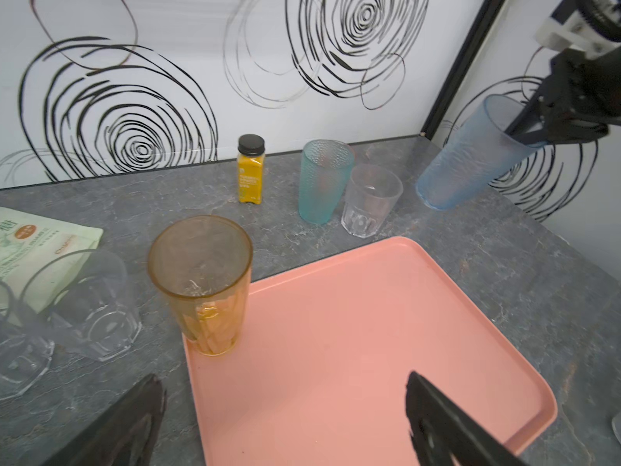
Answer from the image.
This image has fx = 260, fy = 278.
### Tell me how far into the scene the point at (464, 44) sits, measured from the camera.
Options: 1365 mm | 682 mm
682 mm

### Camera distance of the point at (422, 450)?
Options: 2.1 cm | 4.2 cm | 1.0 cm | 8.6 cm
8.6 cm

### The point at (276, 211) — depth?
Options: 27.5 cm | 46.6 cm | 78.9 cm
46.6 cm

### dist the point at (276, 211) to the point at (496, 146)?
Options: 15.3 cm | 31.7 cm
31.7 cm

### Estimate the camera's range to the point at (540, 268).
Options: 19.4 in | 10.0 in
19.4 in

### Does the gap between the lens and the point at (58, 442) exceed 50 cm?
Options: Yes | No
No

